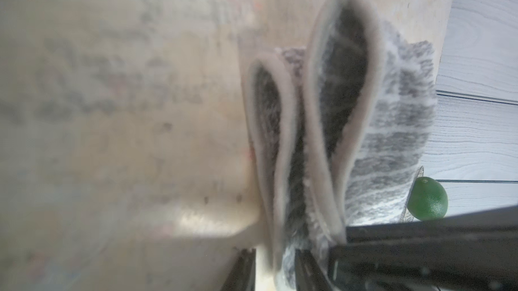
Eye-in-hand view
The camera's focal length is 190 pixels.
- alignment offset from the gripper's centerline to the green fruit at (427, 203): 27.0 centimeters to the right / 14.5 centimeters down
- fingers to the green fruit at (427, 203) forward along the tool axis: 17.8 centimeters
